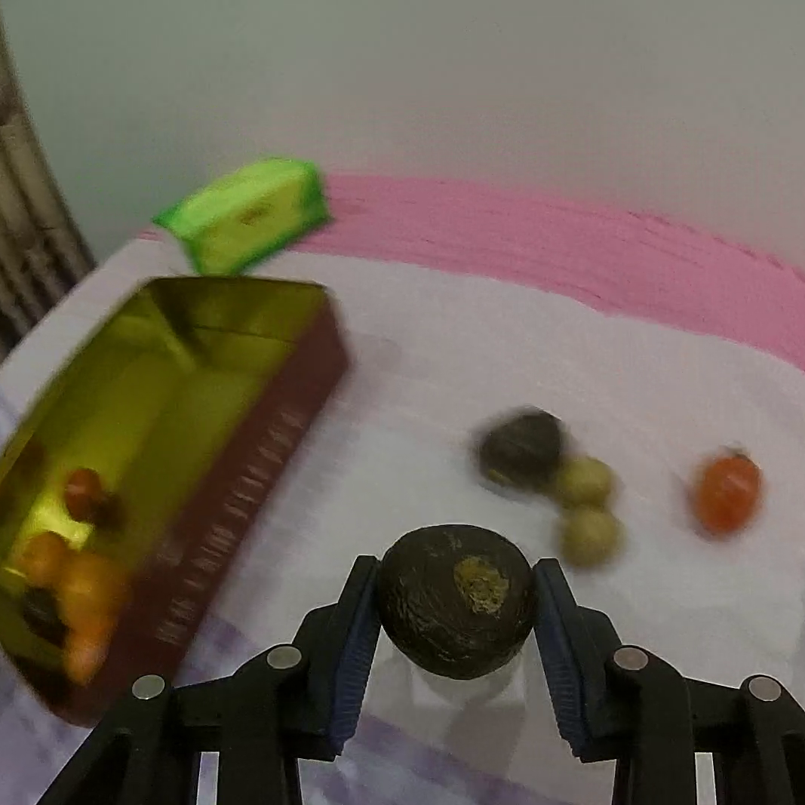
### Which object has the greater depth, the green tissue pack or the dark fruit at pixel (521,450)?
the green tissue pack

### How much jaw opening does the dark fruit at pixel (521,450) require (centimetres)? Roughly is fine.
3 centimeters

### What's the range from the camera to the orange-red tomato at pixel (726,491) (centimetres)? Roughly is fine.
16 centimeters

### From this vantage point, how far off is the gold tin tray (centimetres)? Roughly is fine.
25 centimeters

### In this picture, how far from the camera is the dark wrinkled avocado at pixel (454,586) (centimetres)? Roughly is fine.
10 centimeters

